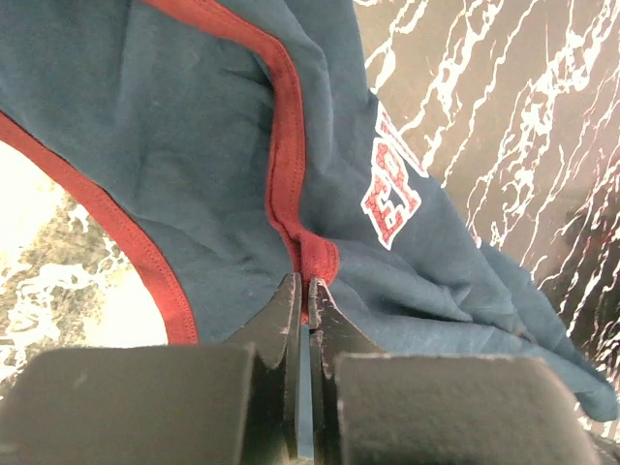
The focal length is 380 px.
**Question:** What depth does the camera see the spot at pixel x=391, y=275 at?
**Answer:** Depth: 249 millimetres.

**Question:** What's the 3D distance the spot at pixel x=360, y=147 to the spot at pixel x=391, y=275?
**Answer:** roughly 85 millimetres

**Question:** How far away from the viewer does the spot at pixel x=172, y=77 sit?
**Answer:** The depth is 192 millimetres.

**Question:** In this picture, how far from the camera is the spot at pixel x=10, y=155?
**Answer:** 180 millimetres.

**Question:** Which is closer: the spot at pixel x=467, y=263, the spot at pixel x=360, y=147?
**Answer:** The closer one is the spot at pixel x=360, y=147.

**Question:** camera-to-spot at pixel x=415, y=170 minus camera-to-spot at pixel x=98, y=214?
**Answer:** By about 62 millimetres.

